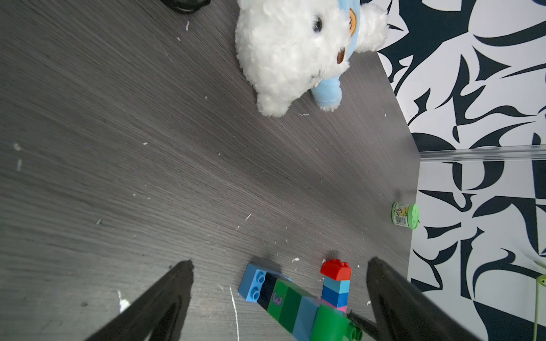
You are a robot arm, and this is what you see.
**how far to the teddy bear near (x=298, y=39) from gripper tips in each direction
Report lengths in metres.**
Right by 0.019 meters / up by 0.104 meters / forward by 0.139 meters

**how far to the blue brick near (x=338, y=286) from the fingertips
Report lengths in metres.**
0.278 meters

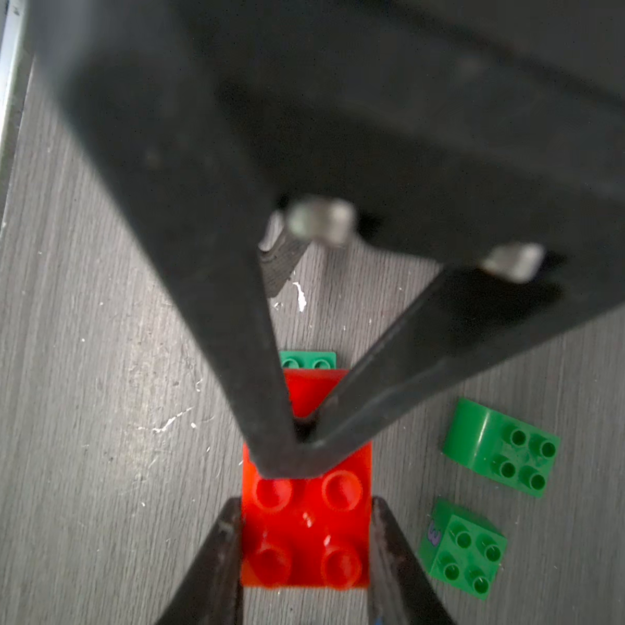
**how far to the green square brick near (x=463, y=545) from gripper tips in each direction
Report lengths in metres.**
Right by 0.076 meters / down by 0.088 meters / forward by 0.048 meters

